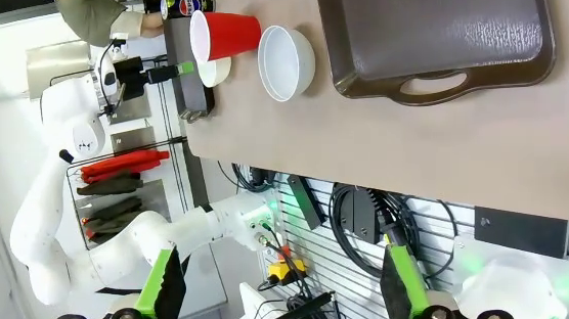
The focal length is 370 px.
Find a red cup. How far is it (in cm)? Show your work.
Location: (221, 36)
Opposite edges: (223, 13), (227, 57)
Span in the image = √((227 - 223)² + (57 - 13)²) = 44 px
Real span ≈ 7.8 cm
Distance from the camera = focal length · real span / span in the image = 370 · 7.8 / 44 = 65.6 cm
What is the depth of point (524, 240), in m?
0.42
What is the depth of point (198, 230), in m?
1.01
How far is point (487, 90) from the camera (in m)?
0.31
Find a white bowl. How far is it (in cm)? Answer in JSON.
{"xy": [275, 62], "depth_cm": 58.5}
